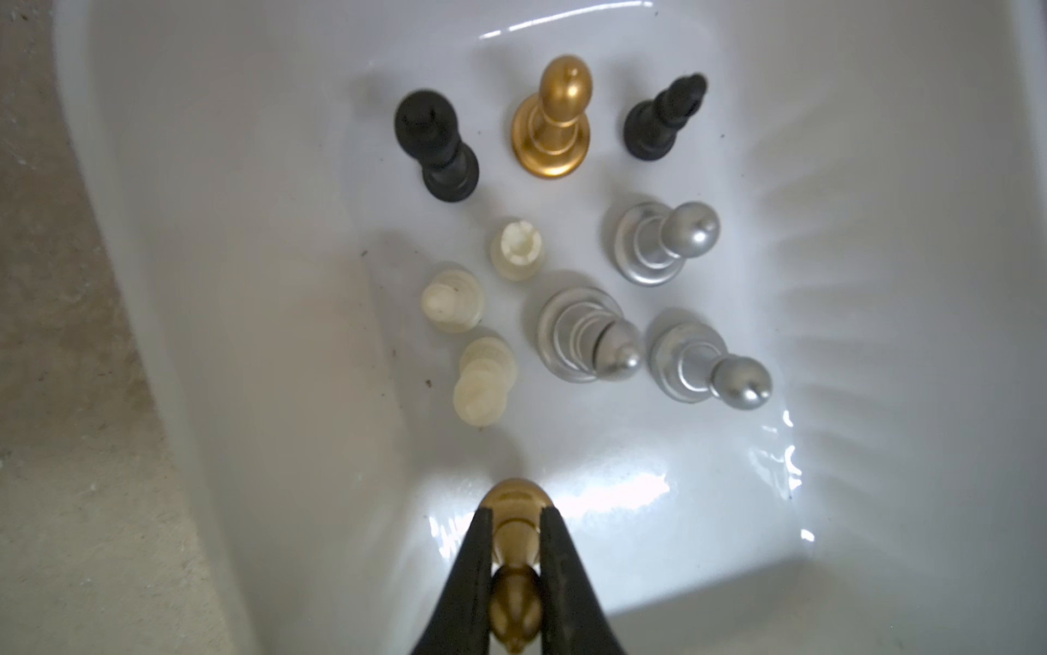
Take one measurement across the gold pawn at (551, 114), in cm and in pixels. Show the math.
Physical span ≈ 3.3 cm
Edges: (548, 177), (554, 60)
Apparent span = √((554 - 548)² + (177 - 60)²) = 117 px
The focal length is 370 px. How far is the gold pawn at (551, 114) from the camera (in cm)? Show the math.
Distance from the camera = focal length × physical span / apparent span = 370 × 3.3 / 117 = 10.4 cm
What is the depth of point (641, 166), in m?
0.123
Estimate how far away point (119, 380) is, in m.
0.127
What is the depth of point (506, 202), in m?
0.122
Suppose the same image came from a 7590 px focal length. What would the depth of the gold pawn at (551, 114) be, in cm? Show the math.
Distance from the camera = focal length × physical span / apparent span = 7590 × 3.3 / 117 = 214.1 cm
